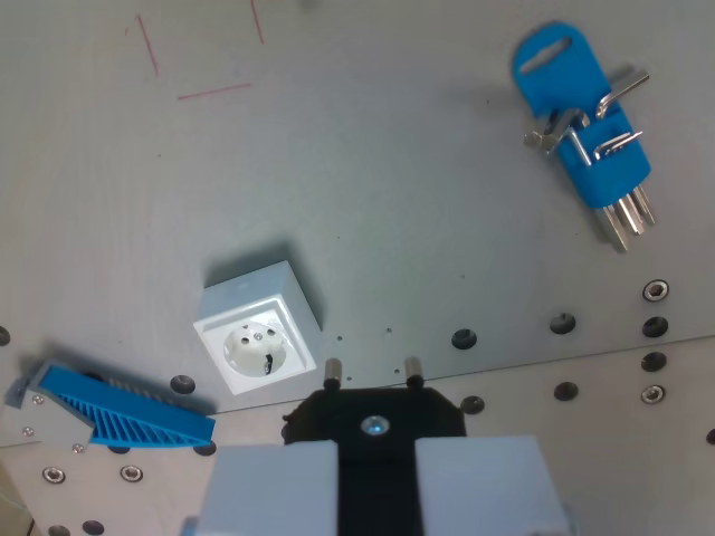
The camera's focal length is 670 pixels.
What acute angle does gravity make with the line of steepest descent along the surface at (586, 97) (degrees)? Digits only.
85
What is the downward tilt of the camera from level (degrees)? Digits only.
61
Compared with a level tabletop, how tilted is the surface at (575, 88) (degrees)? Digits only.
3
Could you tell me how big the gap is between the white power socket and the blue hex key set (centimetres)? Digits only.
16.0
